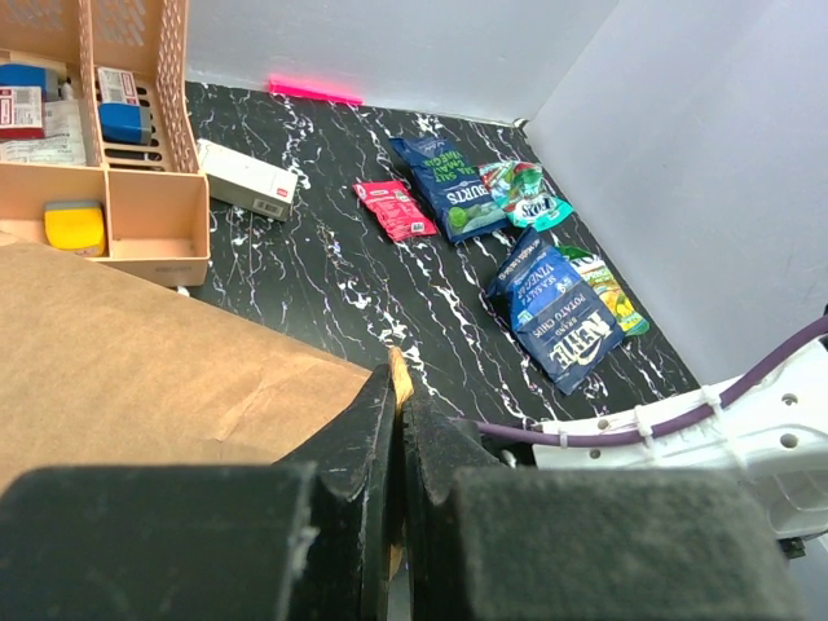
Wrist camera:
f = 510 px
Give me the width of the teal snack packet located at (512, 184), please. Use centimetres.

about 7.8 cm

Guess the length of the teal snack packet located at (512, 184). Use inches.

about 5.4 in

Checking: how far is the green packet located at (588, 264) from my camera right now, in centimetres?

about 75.8 cm

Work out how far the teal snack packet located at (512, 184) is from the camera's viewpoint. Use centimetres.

about 82.0 cm

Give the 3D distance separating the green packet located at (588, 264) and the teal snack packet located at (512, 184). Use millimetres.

about 180 mm

